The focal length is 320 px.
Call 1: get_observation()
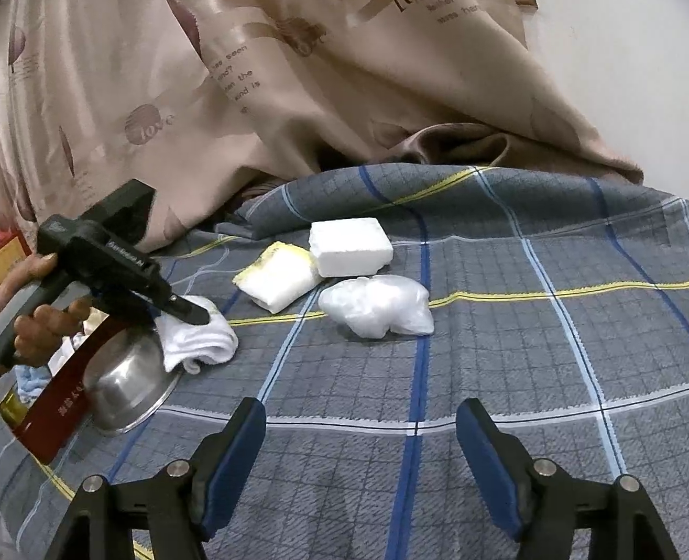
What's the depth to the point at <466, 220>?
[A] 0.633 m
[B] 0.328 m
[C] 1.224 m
B
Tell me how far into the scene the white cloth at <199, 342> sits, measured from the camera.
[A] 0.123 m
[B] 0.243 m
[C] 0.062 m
B
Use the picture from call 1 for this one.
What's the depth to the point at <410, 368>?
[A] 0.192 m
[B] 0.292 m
A
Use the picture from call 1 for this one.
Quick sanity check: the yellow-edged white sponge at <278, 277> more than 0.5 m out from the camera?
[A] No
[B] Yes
A
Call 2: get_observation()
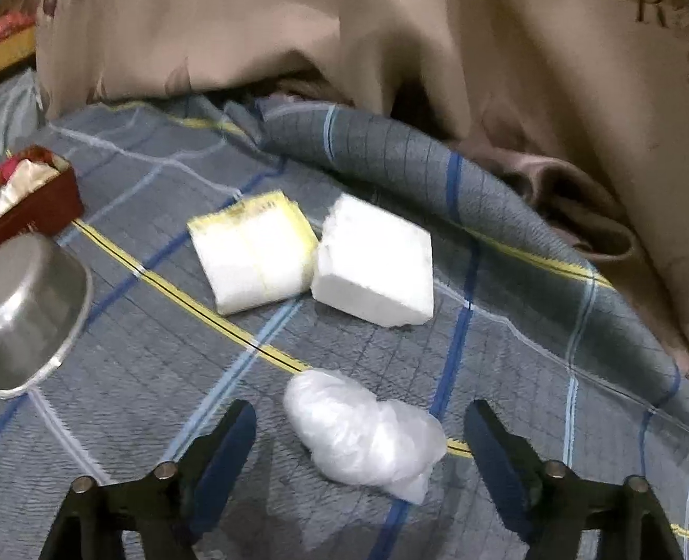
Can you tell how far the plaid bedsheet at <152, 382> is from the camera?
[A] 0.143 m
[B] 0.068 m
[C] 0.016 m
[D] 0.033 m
A
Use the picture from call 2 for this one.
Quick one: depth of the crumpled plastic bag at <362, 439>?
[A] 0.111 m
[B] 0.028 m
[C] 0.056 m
A
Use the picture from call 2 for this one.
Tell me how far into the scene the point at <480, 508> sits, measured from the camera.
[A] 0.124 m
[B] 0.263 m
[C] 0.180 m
A
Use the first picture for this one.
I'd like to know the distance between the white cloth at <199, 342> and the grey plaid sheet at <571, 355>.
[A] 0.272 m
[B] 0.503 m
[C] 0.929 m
A
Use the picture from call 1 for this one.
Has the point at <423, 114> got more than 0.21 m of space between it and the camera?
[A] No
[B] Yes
B
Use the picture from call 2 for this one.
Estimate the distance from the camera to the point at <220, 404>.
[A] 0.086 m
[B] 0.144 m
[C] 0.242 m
B
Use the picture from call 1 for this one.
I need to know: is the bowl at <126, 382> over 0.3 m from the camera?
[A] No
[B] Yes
A
